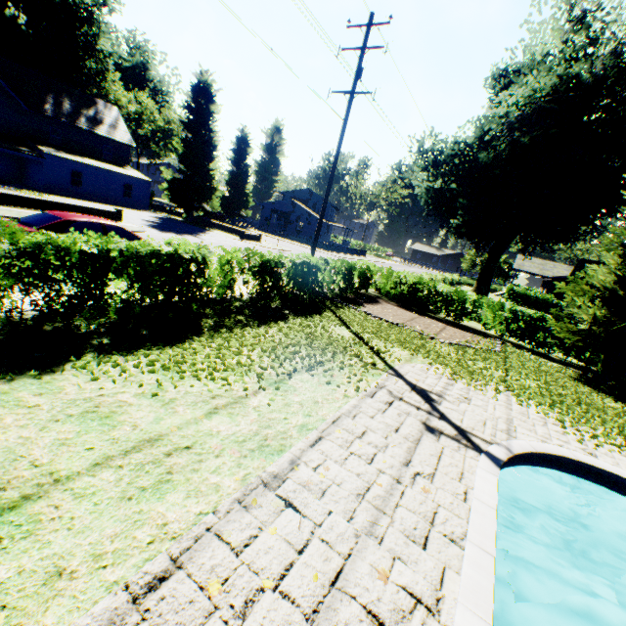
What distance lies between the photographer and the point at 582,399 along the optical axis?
32.0 ft

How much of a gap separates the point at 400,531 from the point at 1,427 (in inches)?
187

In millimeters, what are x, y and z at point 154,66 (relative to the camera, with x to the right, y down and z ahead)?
(-32484, -50475, 63969)

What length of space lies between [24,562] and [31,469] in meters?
1.04

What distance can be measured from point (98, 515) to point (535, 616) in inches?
317

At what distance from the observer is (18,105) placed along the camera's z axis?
96.9ft

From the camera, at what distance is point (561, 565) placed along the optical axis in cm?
666

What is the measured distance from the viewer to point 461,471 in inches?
194

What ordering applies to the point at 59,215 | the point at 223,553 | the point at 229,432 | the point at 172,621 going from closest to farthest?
the point at 172,621 → the point at 223,553 → the point at 229,432 → the point at 59,215

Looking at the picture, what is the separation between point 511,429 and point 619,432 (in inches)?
146

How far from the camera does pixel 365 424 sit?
18.1 feet

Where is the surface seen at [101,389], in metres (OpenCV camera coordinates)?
(-3.16, 1.15, 4.67)

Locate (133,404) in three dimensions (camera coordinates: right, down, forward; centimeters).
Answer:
(-260, 133, 454)

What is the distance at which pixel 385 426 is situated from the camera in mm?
5613

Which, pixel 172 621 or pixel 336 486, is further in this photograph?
pixel 336 486

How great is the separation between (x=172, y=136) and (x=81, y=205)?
215ft

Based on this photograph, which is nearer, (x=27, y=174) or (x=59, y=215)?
(x=59, y=215)

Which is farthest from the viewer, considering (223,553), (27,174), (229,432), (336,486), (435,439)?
(27,174)

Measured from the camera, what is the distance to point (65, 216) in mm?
8797

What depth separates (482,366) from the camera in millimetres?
10578

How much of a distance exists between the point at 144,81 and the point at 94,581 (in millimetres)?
83717

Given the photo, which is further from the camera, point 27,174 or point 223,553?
point 27,174

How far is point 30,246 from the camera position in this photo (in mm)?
5211
